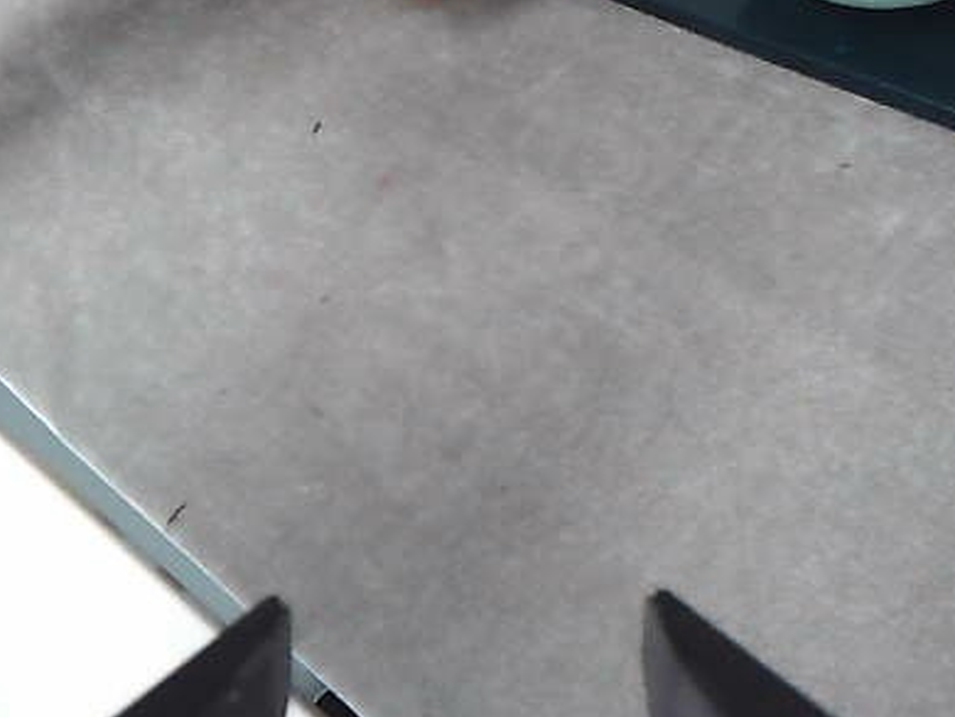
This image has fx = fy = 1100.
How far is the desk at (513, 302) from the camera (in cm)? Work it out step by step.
Physical size ~ 25.5 cm
Edges: (337, 692), (641, 19)
Size in pixels = sqrt((641 - 337)**2 + (692 - 19)**2) = 738 px
Distance = focal length * physical size / size in pixels = 1100 * 25.5 / 738 = 38.0 cm
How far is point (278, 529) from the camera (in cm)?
36.7
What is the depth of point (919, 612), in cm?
29.2
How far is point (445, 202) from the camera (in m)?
0.397
